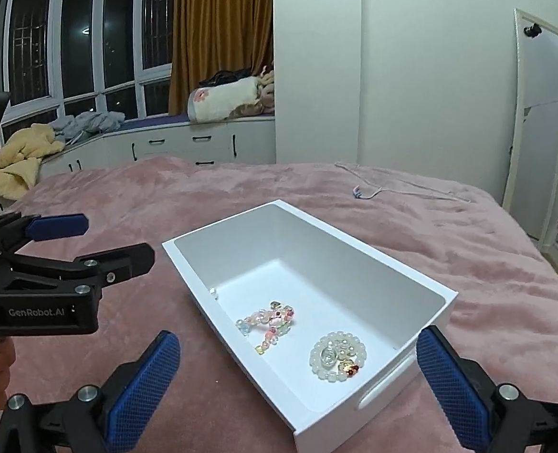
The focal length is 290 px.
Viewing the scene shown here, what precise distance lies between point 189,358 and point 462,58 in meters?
1.505

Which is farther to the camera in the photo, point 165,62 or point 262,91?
point 165,62

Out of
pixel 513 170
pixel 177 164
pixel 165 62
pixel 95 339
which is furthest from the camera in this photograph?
pixel 165 62

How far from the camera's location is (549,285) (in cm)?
30.0

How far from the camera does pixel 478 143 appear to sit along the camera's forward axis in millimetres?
1164

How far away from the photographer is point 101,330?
0.331m

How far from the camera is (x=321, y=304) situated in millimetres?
369

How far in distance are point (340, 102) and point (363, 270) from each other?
1090mm

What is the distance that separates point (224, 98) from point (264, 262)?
140.4 centimetres

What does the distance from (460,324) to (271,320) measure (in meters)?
0.237

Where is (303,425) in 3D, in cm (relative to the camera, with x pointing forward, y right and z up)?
(14.3, 1.3, -11.6)

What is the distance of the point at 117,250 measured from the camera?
0.460 ft

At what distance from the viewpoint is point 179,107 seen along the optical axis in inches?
85.99

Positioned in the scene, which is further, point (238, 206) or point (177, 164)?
point (177, 164)

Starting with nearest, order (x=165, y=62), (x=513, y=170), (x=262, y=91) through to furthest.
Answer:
(x=513, y=170) → (x=262, y=91) → (x=165, y=62)

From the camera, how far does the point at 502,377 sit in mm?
202

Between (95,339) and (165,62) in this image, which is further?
(165,62)

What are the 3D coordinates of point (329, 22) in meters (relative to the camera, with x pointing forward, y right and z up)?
(1.027, 0.196, 0.887)

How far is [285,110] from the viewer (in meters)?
1.262

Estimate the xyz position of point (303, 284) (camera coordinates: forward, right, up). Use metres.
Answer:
(0.409, 0.035, -0.082)

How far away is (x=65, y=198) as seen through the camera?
76.4 cm

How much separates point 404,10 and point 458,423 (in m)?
1.458

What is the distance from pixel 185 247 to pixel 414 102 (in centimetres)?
123.4
